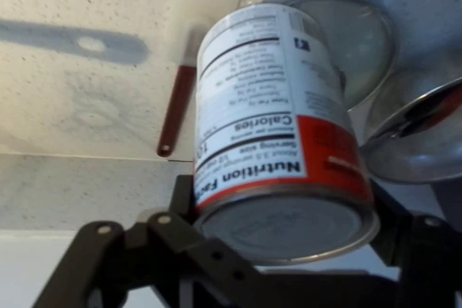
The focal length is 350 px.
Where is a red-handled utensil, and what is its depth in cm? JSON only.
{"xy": [178, 108], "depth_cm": 38.3}
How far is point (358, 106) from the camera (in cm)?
38.3
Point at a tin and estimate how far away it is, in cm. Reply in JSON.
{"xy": [252, 94], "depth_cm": 14.2}
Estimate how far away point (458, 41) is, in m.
0.326
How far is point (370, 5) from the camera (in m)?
0.286
